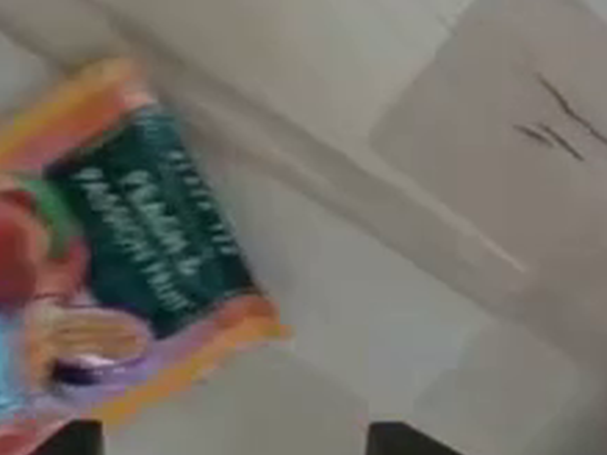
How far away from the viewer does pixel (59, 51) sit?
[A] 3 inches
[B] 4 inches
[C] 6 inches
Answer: C
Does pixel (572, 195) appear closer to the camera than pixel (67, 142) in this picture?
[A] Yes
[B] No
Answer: B
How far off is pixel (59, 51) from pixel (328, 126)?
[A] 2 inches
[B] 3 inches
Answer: A
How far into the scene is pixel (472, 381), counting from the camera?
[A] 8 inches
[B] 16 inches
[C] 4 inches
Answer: A
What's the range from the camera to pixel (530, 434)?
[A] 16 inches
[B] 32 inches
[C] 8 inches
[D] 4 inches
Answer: C
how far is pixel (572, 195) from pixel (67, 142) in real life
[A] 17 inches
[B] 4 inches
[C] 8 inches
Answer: B
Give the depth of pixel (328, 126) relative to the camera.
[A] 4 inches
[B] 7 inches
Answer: B
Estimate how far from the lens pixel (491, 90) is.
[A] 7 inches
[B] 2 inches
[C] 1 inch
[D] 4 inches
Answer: A
